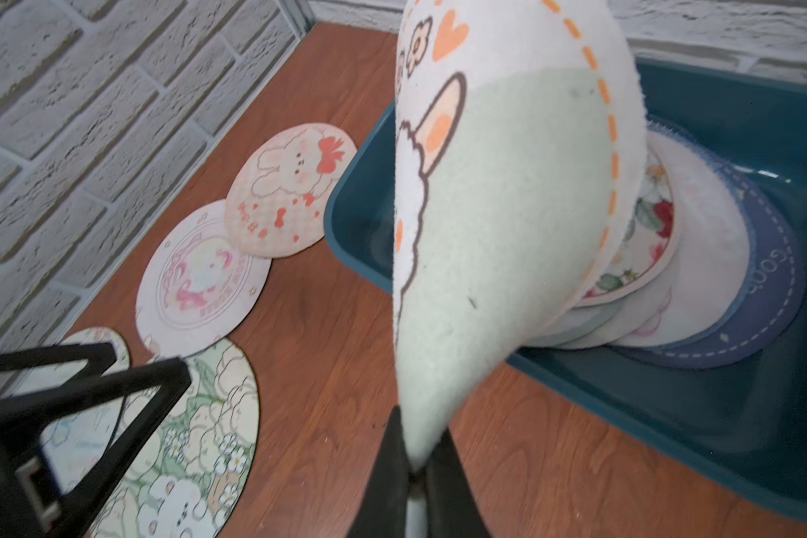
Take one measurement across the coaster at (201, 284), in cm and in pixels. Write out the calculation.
True size ≈ 13.4 cm
Edges: (138, 330), (238, 250)
Size in pixels = √((238 - 138)² + (330 - 250)²) = 128 px
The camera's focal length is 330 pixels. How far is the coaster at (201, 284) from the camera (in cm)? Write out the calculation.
Depth = focal length · true size / size in pixels = 330 · 13.4 / 128 = 34.5 cm
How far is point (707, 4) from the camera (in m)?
0.28
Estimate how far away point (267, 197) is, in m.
0.40
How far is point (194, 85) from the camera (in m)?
0.49
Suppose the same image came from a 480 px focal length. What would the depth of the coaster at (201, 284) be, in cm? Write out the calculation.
Depth = focal length · true size / size in pixels = 480 · 13.4 / 128 = 50.2 cm
